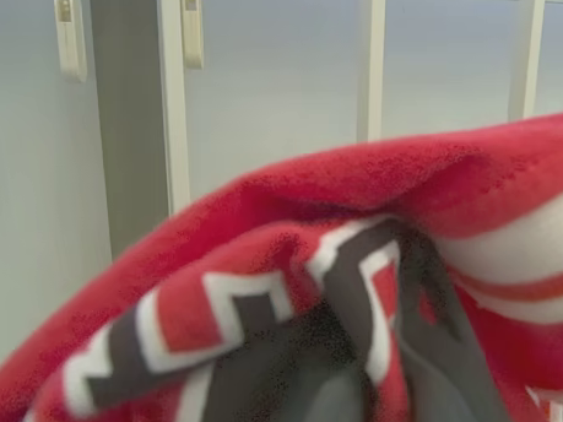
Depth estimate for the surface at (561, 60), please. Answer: Depth: 752 mm.
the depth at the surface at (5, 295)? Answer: Roughly 812 mm from the viewpoint.
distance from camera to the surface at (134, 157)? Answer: 738 mm, roughly.
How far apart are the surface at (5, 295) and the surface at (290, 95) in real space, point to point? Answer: Somewhere around 443 mm.
